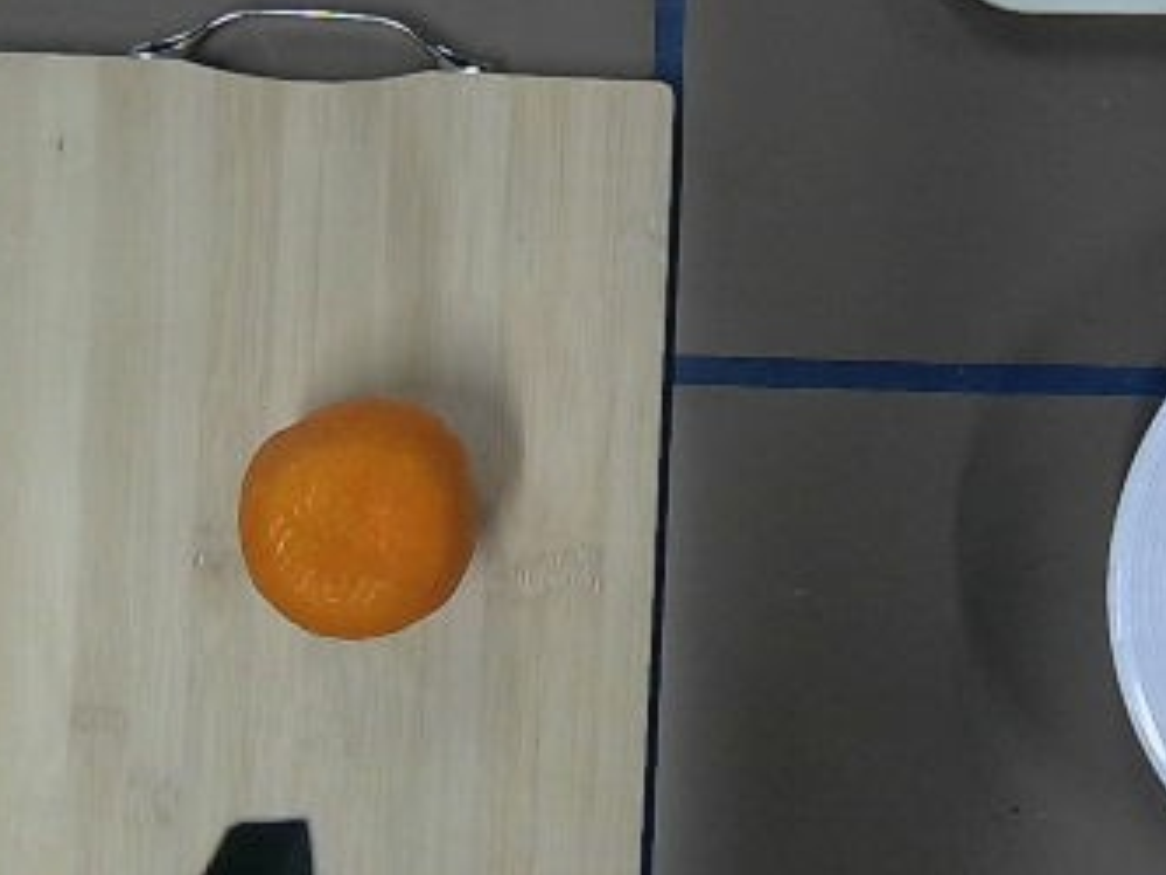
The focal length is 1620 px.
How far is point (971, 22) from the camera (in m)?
0.541
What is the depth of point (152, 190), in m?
0.534
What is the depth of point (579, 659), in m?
0.541
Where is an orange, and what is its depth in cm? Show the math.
Position in the image: (358, 509)
Edges: (339, 402), (377, 634)
Size in the image = √((377 − 339)² + (634 − 402)²) = 235 px
Real size ≈ 7.0 cm
Distance from the camera = focal length × real size / size in the image = 1620 × 7.0 / 235 = 48.3 cm
